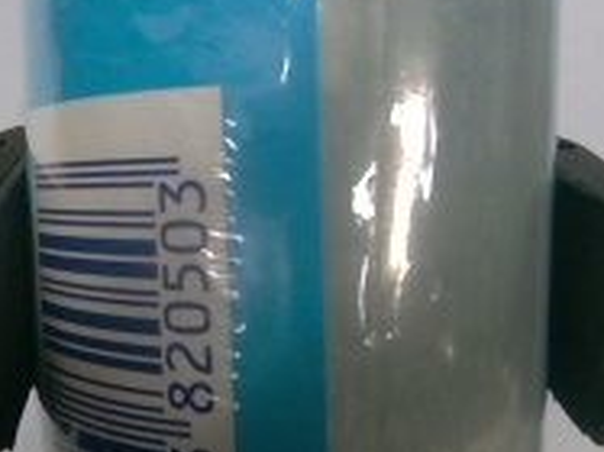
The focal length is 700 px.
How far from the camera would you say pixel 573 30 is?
0.713 feet

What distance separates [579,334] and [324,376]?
3.8 cm

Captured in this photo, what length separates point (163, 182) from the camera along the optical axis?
70 mm

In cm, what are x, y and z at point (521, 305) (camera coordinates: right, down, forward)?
(2.4, 0.9, 8.0)

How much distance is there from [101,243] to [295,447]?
1.15 inches

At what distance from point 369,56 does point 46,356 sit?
0.167ft

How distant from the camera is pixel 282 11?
68 mm

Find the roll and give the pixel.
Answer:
[308,240]

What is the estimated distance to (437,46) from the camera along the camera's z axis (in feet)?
0.235

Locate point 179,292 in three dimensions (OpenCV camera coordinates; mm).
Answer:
(-13, 7, 70)

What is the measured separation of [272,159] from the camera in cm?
6.9

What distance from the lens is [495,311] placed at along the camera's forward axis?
0.253 ft

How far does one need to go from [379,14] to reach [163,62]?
0.85 inches

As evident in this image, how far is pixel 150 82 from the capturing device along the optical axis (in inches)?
2.74

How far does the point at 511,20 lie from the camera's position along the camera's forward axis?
0.076 meters

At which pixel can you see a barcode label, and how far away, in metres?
(130,337), 0.072 metres
